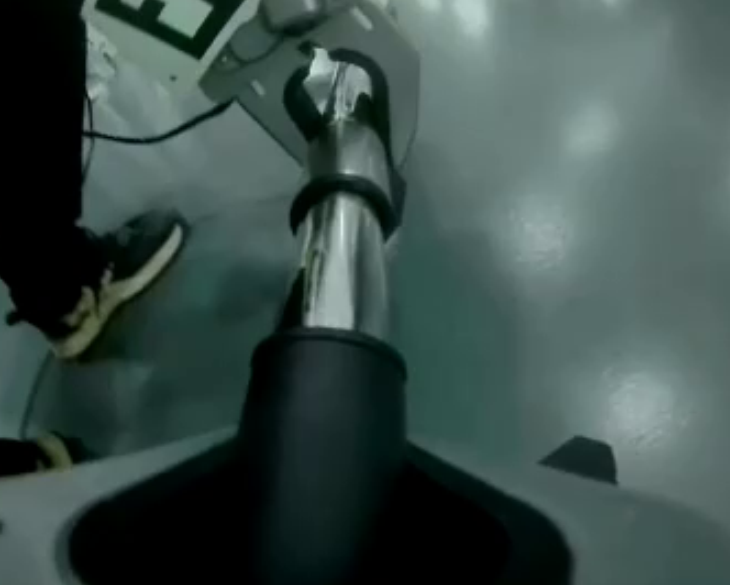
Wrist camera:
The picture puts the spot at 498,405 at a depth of 10.1 inches.
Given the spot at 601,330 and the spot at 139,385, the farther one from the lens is the spot at 139,385.
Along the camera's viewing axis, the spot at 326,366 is 3.7 inches out.
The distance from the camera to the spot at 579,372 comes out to 9.7 inches.
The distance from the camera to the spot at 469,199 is 13.3 inches.
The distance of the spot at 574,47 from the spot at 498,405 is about 20.2 inches.
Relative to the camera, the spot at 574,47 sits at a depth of 15.1 inches.
